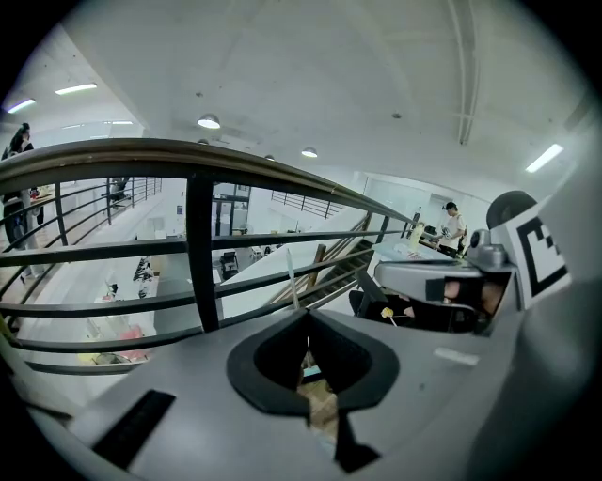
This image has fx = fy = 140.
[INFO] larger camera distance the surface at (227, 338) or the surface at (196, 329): surface at (196, 329)
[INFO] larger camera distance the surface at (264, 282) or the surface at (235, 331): surface at (264, 282)
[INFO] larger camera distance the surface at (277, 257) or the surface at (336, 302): surface at (277, 257)
